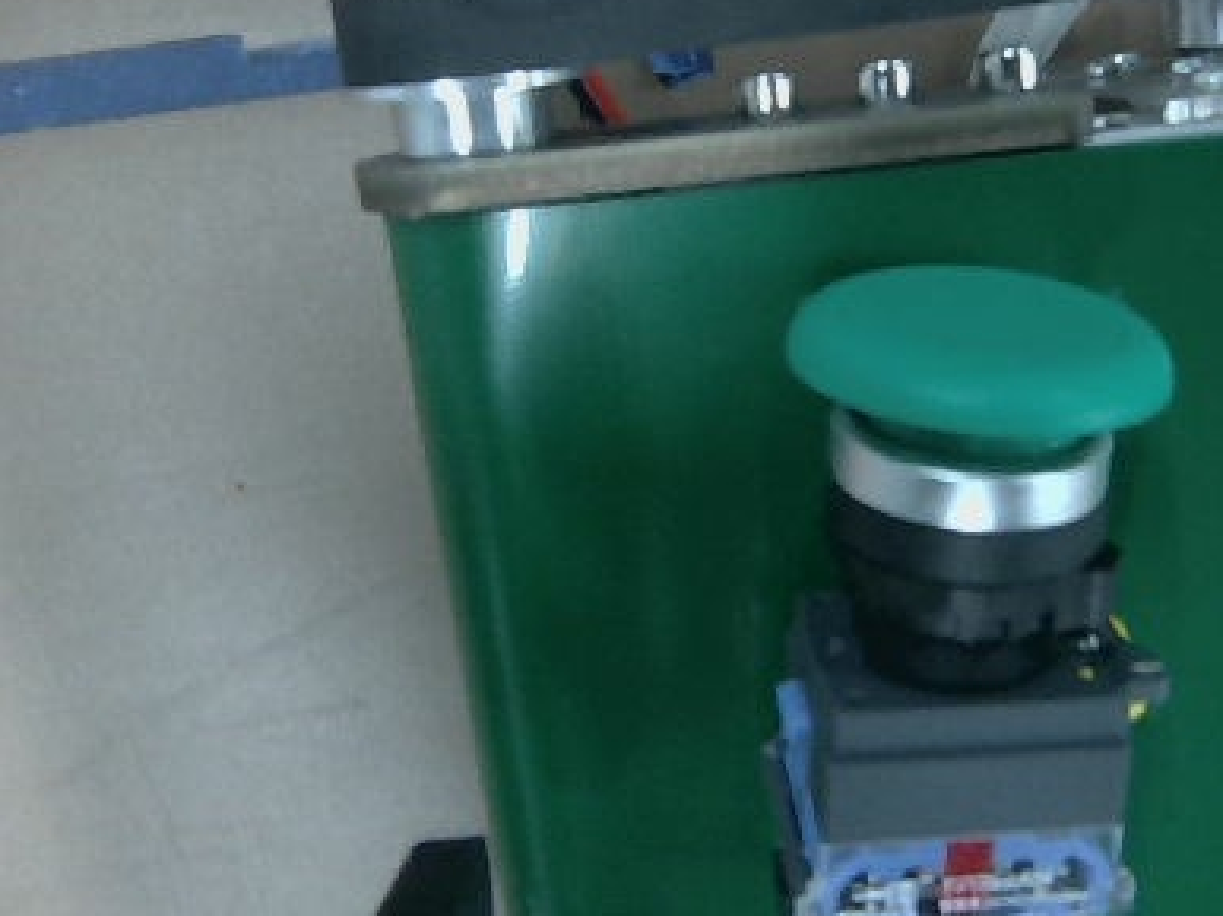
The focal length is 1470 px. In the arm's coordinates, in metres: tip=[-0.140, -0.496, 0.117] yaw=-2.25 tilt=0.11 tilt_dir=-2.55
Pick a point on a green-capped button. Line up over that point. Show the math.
Green-capped button: at (955, 350)
Going straight down, the gripper lands at: (910, 819)
Gap right in the picture: about 0.005 m
Gap up in the picture: about 0.056 m
Picture right, in the arm's axes = (cos(yaw), sin(yaw)) = (cos(-2.25), sin(-2.25)) = (-0.628, -0.778)
Picture up, in the arm's axes = (-sin(yaw), cos(yaw)) = (0.778, -0.628)
Move = gap right * picture right + gap up * picture up = 0.005 * (-0.628, -0.778) + 0.056 * (0.778, -0.628) = (0.040, -0.039) m
New position = tip + move = (-0.140, -0.496) + (0.040, -0.039) = (-0.100, -0.535) m
Distance to move = sqrt(0.040^2 + (-0.039)^2) = 0.056 m
Lined up to begin with (within 0.02 m)? 0.056 >= 0.02, so no
